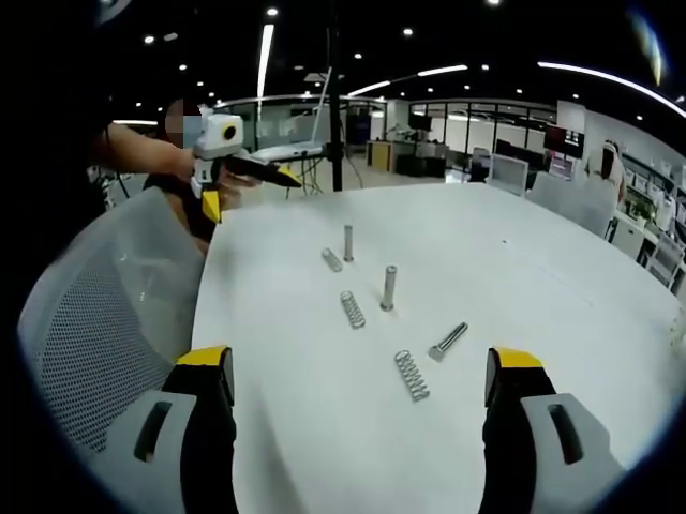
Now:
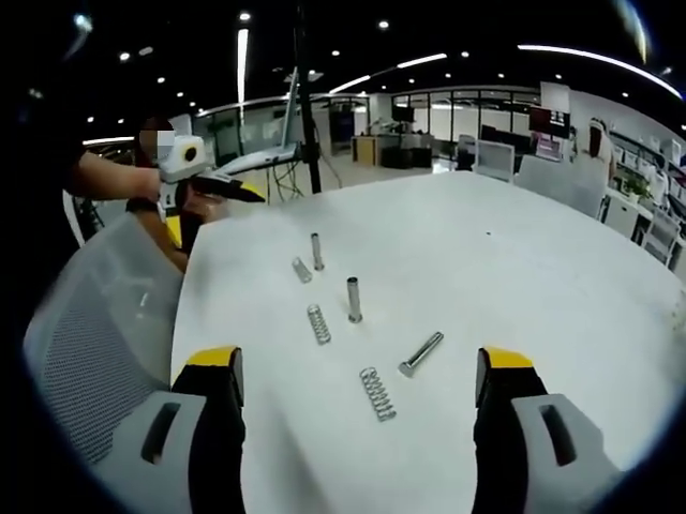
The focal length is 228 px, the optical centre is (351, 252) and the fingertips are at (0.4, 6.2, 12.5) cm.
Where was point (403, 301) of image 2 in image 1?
[430, 294]
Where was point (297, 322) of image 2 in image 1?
[329, 308]
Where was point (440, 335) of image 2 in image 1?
[464, 325]
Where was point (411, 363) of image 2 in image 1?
[441, 347]
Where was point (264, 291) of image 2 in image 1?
[294, 278]
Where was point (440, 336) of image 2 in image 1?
[465, 326]
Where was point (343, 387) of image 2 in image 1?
[375, 370]
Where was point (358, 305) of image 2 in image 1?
[391, 294]
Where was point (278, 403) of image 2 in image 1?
[308, 385]
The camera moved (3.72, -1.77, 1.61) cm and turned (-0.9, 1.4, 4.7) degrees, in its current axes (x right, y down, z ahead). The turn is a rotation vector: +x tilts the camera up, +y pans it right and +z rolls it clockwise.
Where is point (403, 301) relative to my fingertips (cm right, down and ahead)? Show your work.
In image 1: (430, 294)
Lens distortion: too large to triangulate
Estimated depth: about 27.8 cm
Right of the camera: about 6.5 cm
Down from the camera: about 6.2 cm
Offset = (right, down, depth) - fingertips = (6.5, 6.2, 27.8) - (0.4, 6.2, 12.5) = (6.1, 0.0, 15.3) cm
Between the fingers? no
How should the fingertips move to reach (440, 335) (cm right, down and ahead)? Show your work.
In image 1: (464, 325)
Lens distortion: too large to triangulate
Estimated depth: about 21.5 cm
Right of the camera: about 9.2 cm
Down from the camera: about 8.7 cm
Offset = (right, down, depth) - fingertips = (9.2, 8.7, 21.5) - (0.4, 6.2, 12.5) = (8.8, 2.5, 9.0) cm
Between the fingers? no
